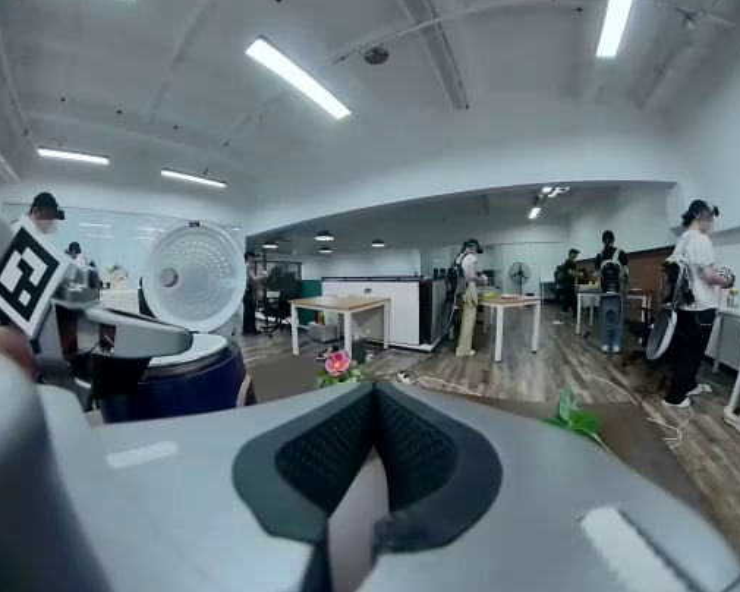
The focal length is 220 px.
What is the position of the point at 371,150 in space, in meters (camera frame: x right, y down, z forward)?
(0.015, -2.248, 3.001)

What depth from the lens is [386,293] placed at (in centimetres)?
310.3

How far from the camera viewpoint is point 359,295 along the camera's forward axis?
3.219 metres

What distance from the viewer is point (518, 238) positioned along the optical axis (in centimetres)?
466.1

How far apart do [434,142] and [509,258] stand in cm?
367.3

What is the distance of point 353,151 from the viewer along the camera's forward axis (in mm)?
3158

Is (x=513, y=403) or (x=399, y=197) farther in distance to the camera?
(x=399, y=197)

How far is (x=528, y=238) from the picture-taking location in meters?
4.546

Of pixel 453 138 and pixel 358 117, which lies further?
pixel 358 117

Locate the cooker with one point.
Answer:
(167, 375)

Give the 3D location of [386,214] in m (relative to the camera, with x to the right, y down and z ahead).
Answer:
(0.416, -2.103, 5.475)

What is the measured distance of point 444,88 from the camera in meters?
1.938

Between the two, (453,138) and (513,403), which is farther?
(453,138)

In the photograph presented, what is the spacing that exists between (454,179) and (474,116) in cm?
93.0

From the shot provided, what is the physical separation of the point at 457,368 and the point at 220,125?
16.607 ft

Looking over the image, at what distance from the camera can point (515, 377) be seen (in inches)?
77.31

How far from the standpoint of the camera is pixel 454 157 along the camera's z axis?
240.8 cm

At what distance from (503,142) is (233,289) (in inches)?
122.15
